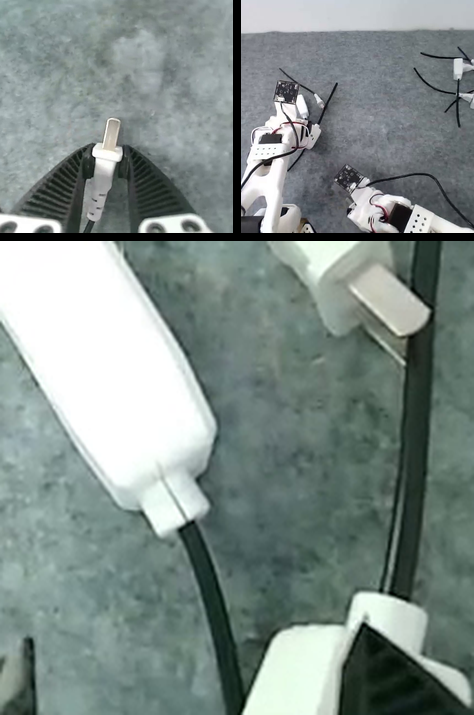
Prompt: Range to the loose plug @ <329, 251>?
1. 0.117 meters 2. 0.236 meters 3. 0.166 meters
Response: 3. 0.166 meters

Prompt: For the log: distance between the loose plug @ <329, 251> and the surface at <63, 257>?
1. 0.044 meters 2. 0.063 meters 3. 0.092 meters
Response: 1. 0.044 meters

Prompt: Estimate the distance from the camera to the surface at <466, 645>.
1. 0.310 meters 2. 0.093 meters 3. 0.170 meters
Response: 3. 0.170 meters

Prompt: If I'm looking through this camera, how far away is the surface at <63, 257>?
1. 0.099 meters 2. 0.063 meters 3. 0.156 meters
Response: 3. 0.156 meters

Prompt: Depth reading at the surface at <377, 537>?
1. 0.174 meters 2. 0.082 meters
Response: 1. 0.174 meters

